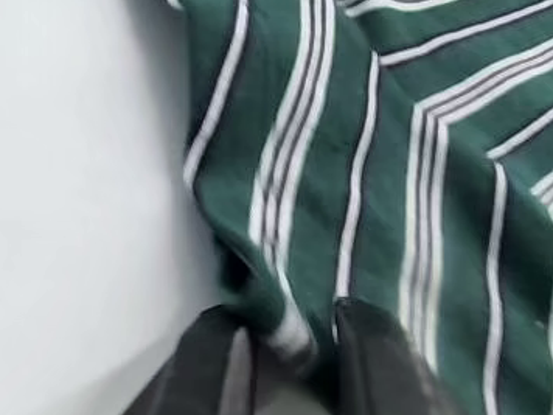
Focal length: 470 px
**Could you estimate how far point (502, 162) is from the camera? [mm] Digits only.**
145

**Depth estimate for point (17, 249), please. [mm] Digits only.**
87

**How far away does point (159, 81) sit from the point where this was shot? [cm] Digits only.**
11.1

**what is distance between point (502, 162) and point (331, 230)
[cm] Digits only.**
7.1

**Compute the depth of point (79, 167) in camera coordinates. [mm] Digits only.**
98

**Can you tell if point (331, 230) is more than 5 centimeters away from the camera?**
yes

